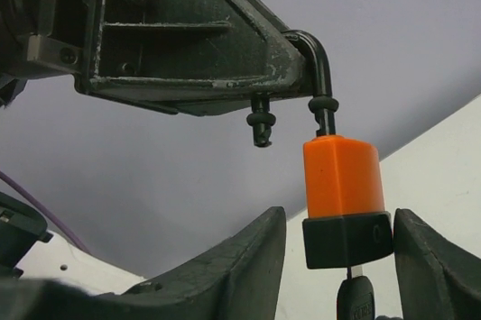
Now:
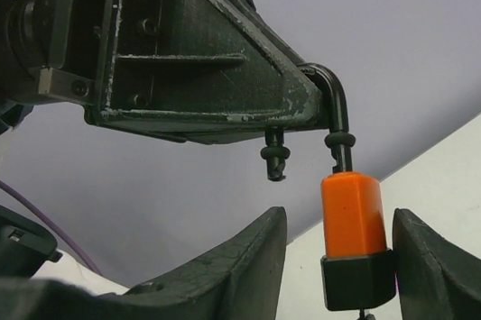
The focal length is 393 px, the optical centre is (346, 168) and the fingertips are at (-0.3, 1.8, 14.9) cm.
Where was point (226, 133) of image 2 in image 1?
[215, 103]
